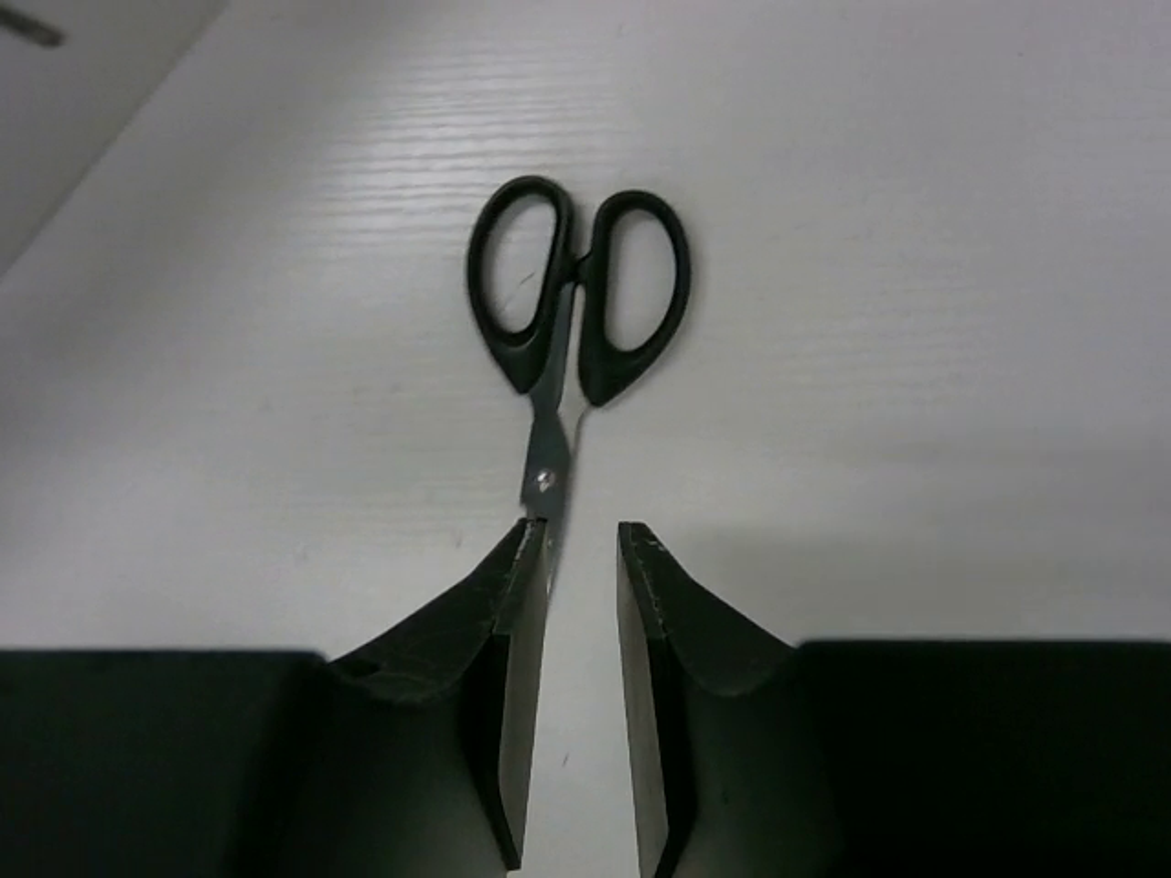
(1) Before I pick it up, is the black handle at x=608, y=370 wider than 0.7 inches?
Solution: Yes
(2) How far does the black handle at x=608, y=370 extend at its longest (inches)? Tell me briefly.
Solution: My estimate is 2.1 inches.
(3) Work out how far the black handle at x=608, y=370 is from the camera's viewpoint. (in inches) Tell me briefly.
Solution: About 8.3 inches from the camera.
